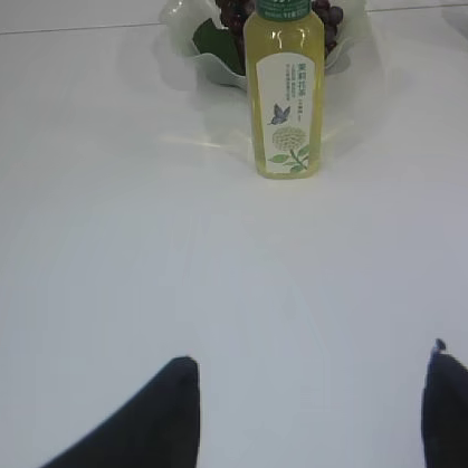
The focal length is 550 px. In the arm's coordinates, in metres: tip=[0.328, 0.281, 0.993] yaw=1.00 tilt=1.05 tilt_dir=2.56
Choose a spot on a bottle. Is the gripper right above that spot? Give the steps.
Bottle: at (286, 96)
Where the gripper would land: below the image
Gap right in the image ≈ -0.013 m
Gap up in the image ≈ 0.313 m
Image right, in the arm's axes = (cos(yaw), sin(yaw)) = (cos(1.00), sin(1.00)) = (0.540, 0.841)
Image up, in the arm's axes = (-sin(yaw), cos(yaw)) = (-0.841, 0.540)
Move = gap right · image right + gap up · image up = -0.013 · (0.540, 0.841) + 0.313 · (-0.841, 0.540) = (-0.270, 0.158) m
Goal = tip + move = (0.328, 0.281) + (-0.270, 0.158) = (0.058, 0.439) m
Length of the move = √((-0.270)² + 0.158²) = 0.313 m
Lined up (within 0.02 m)? 0.313 ≥ 0.02, so no
